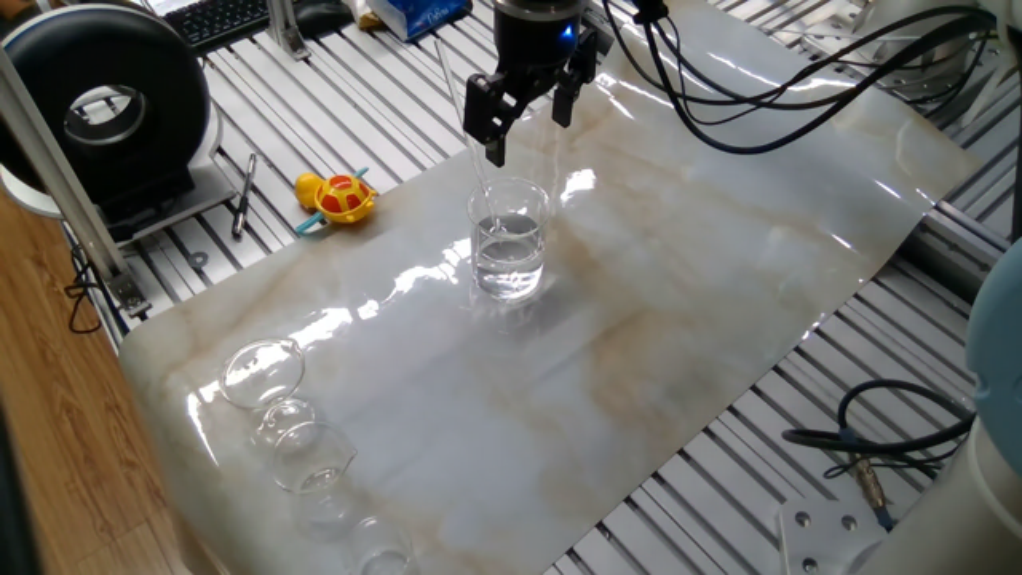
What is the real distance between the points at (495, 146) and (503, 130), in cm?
2.2
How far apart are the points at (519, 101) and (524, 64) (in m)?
0.033
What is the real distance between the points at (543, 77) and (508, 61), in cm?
5.0
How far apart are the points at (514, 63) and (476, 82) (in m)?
0.037
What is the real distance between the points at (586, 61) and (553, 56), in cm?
9.0
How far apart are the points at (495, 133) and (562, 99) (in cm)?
9.9
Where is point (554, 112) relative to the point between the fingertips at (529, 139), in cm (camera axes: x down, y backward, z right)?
-3.1, -1.5, 2.7
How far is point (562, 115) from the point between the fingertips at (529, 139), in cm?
4.4
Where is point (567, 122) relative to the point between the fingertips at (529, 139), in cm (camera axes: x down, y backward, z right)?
-1.9, -0.7, 3.9
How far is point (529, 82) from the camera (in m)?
0.660
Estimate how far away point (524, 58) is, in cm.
62.9
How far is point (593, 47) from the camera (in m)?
0.699
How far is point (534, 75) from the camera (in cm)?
65.9
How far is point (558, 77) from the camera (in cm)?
67.9
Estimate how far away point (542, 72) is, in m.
0.672
